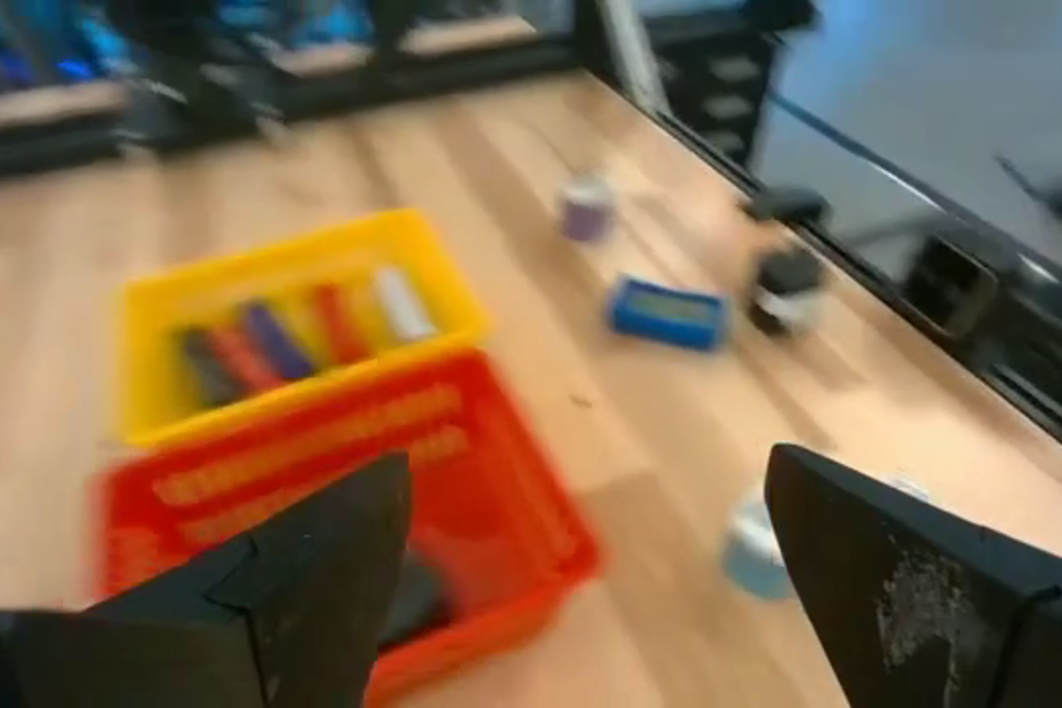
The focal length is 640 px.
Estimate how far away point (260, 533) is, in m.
0.073
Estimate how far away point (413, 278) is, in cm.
34.7
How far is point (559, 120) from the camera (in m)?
0.560
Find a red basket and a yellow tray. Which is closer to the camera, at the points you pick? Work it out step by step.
Red basket: pixel (502, 533), depth: about 27.0 cm
Yellow tray: pixel (195, 294), depth: about 32.3 cm
Compare the depths: 27.0 < 32.3
Closer: red basket
